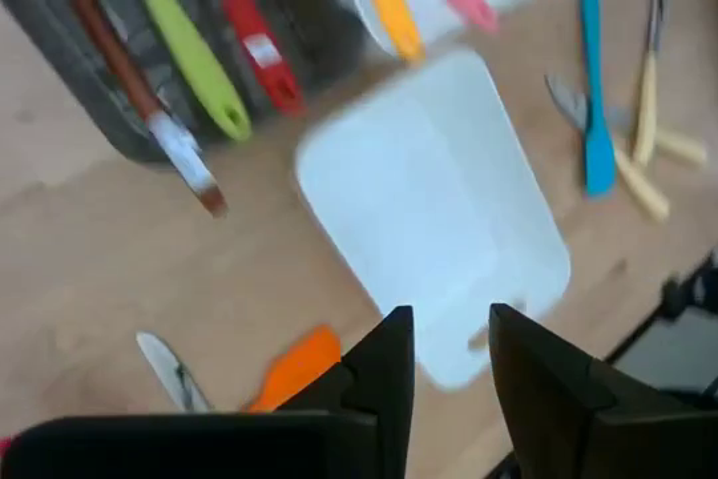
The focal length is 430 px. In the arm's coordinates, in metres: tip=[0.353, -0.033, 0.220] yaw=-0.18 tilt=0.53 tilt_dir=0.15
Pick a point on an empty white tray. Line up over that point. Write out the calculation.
Empty white tray: pixel (431, 212)
Going straight down, the gripper lands at: (269, 222)
Offset right in the picture ≈ 0.129 m
Offset up in the picture ≈ 0.000 m
Picture right, in the arm's axes = (cos(yaw), sin(yaw)) = (cos(-0.18), sin(-0.18)) = (0.984, -0.179)
Picture up, in the arm's axes = (-sin(yaw), cos(yaw)) = (0.179, 0.984)
Move = offset right · picture right + offset up · picture up = 0.129 · (0.984, -0.179) + 0.000 · (0.179, 0.984) = (0.127, -0.023) m
Goal = tip + move = (0.353, -0.033) + (0.127, -0.023) = (0.480, -0.056) m
Distance to move = √(0.127² + (-0.023)²) = 0.129 m
Lined up before moving (within 0.02 m)? 0.129 ≥ 0.02, so no
